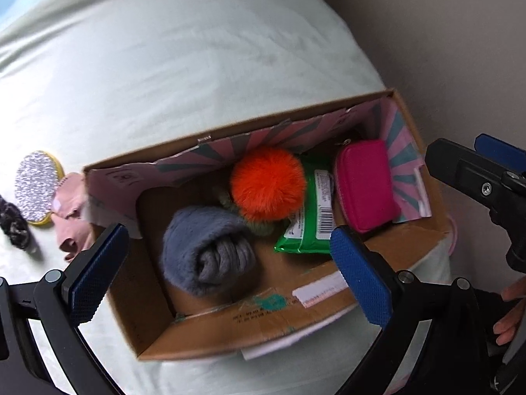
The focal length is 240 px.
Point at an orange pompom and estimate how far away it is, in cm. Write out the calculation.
Pixel: (268, 182)
Edge pixels: (230, 186), (305, 181)
Size in the image = √((305 - 230)² + (186 - 181)²) = 75 px
True size ≈ 6.8 cm
Distance = focal length × true size / size in the image = 240 × 6.8 / 75 = 21.8 cm
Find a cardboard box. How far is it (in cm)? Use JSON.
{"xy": [164, 324], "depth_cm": 19.9}
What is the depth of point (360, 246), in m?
0.08
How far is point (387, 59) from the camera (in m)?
0.41
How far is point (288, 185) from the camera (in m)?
0.20
